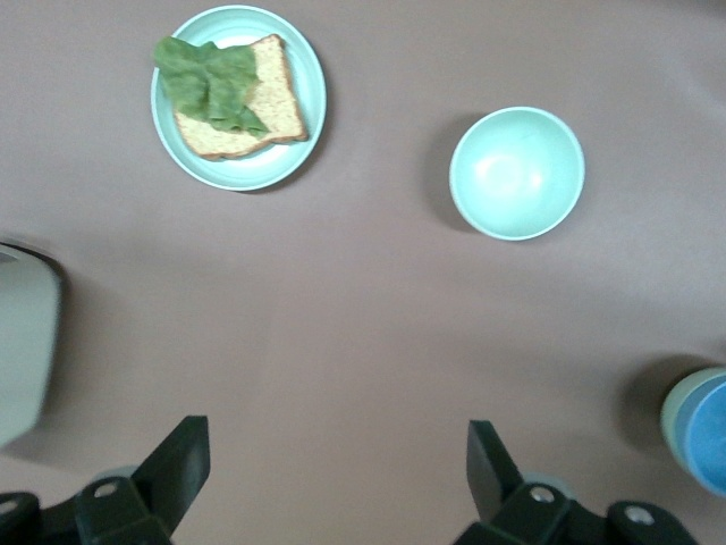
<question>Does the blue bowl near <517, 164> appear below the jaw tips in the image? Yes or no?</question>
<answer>No.</answer>
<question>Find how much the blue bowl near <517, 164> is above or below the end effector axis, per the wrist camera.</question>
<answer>6.3 inches up.</answer>
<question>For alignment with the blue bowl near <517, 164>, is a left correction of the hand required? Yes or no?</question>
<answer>No.</answer>
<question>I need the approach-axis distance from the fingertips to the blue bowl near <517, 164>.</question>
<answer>13.4 inches.</answer>
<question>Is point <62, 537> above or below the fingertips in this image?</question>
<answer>Below.</answer>
